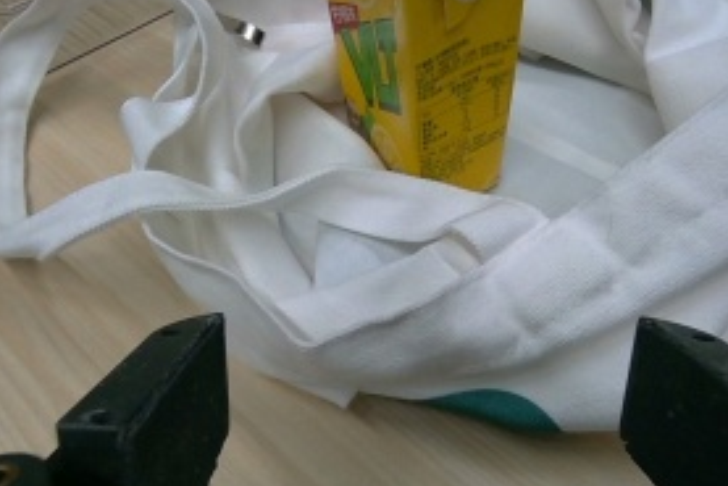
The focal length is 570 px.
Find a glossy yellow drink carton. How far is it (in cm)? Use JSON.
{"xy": [427, 40], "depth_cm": 16.7}
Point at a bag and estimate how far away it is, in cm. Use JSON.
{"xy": [716, 116], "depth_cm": 15.5}
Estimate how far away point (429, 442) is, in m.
0.185
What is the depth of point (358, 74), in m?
0.210
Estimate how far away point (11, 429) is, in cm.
19.0
